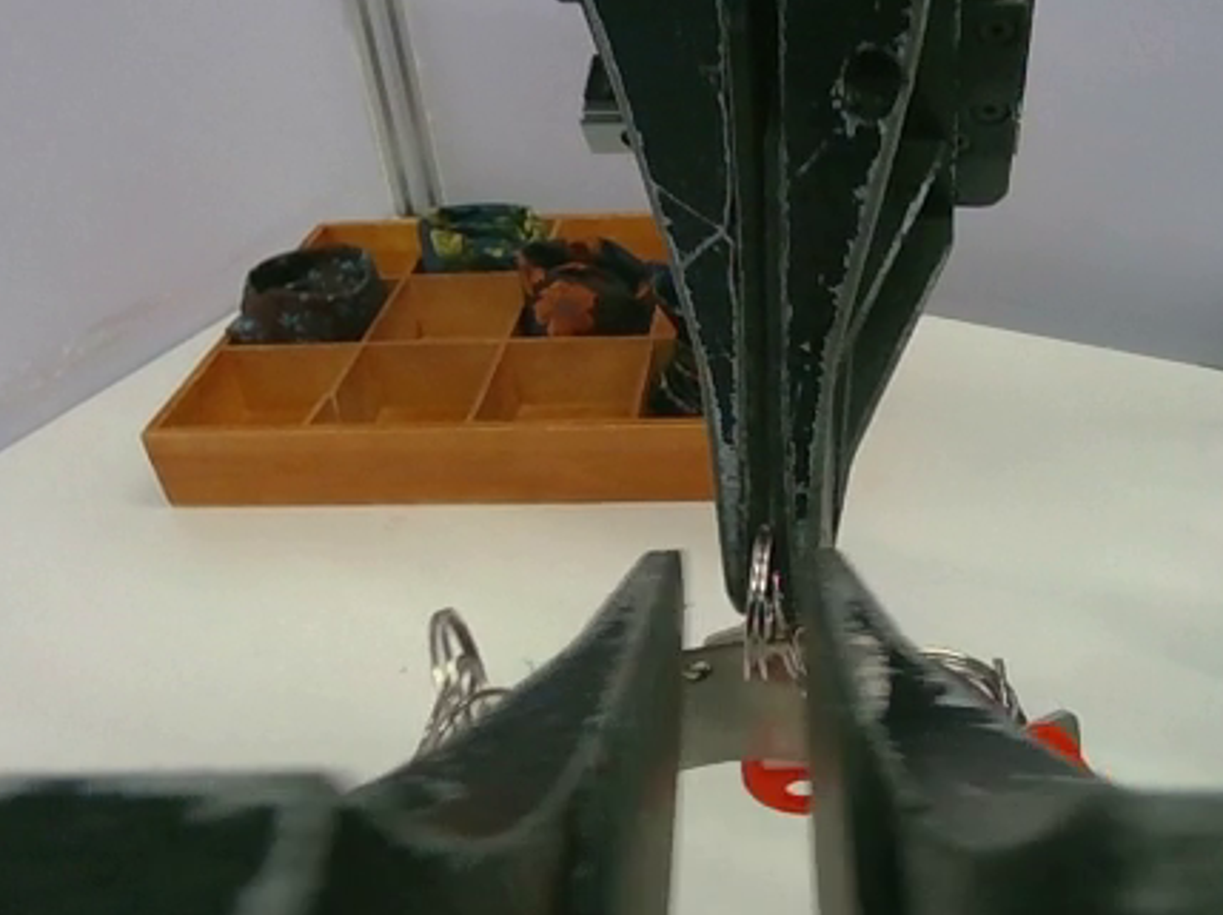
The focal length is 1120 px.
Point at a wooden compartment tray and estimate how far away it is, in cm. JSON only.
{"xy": [295, 446], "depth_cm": 57.0}
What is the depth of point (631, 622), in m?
0.115
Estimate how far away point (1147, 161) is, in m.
0.687
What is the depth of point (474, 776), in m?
0.077
